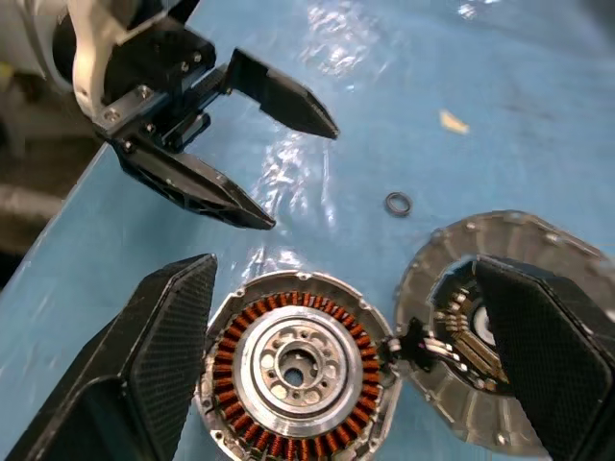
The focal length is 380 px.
<question>i need the depth for the surface at (x=551, y=247)
Roughly is fine. Spell it out.</question>
<answer>Five inches.</answer>
<question>Depth to the surface at (x=417, y=386), please. Roughly is fine. Spell it out.</question>
<answer>Seven inches.</answer>
<question>Which is nearer to us in this shot, the surface at (x=320, y=43) or the silver hub @ (x=292, y=362)?</question>
<answer>The silver hub @ (x=292, y=362).</answer>
<question>What distance separates the surface at (x=514, y=165) from the camera? Roughly is fine. Spell it out.</question>
<answer>Thirteen inches.</answer>
<question>which is nearer, the surface at (x=16, y=322) or the surface at (x=332, y=88)</question>
<answer>The surface at (x=16, y=322).</answer>
<question>Give me the range from the camera to the surface at (x=32, y=35). Roughly is fine. Spell it out.</question>
<answer>Seven inches.</answer>
<question>How far is the surface at (x=514, y=165) away from the silver hub @ (x=292, y=362)? Roughly is fine. Spell it out.</question>
<answer>Eleven inches.</answer>
